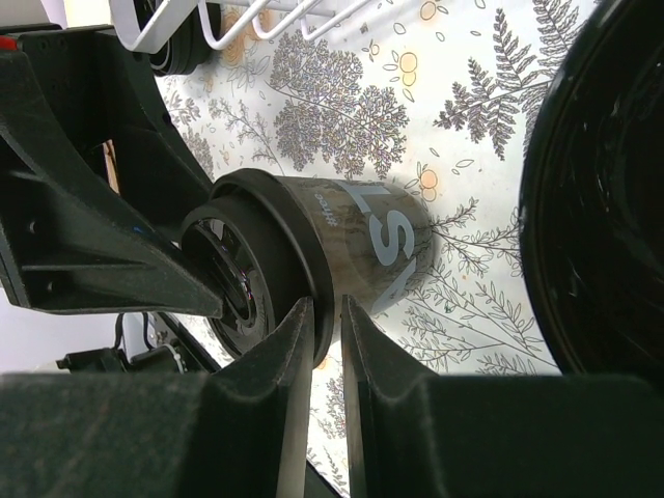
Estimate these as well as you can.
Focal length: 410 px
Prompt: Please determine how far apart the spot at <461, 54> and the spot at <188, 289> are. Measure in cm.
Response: 16.1 centimetres

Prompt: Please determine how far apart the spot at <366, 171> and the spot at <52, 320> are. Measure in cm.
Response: 72.3 centimetres

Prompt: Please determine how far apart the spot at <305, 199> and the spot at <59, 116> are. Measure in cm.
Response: 11.0 centimetres

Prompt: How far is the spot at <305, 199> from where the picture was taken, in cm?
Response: 15.8 centimetres

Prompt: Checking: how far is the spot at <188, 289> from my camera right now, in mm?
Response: 171 millimetres

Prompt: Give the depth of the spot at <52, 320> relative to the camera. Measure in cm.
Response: 71.7 centimetres

